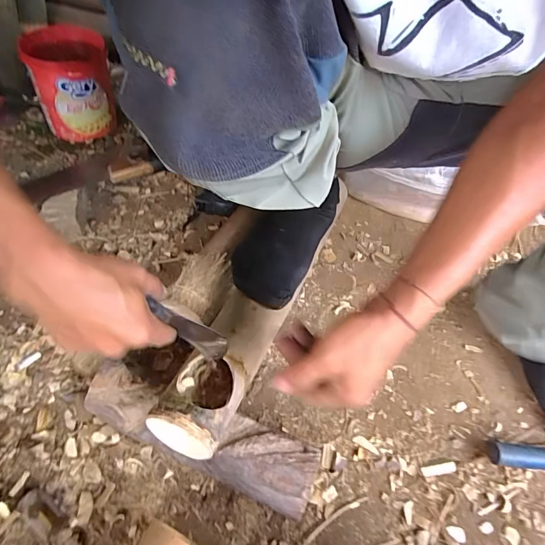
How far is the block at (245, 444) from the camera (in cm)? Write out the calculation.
Opposite edges: (88, 388), (312, 489)
Physical span ≈ 28.1 cm
Span in pixels = √((312 - 88)² + (489 - 388)²) = 246 px
Focal length ≈ 400 px
Distance from the camera = focal length × physical span / span in pixels = 400 × 28.1 / 246 = 45.7 cm
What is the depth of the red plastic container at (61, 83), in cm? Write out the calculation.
Opposite edges: (68, 24), (68, 142)
Physical span ≈ 22.3 cm
Span in pixels = 142 - 24 = 118 px
Distance from the camera = focal length × physical span / span in pixels = 400 × 22.3 / 118 = 75.6 cm
